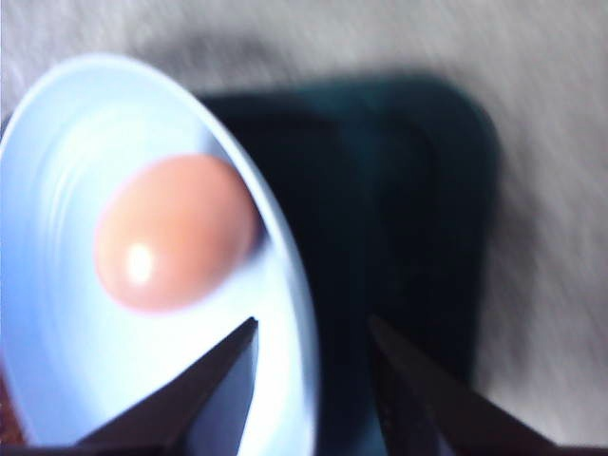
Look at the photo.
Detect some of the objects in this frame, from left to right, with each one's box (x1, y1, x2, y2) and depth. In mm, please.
- orange egg: [94, 154, 258, 311], 114 mm
- dark green tray: [202, 75, 498, 456], 117 mm

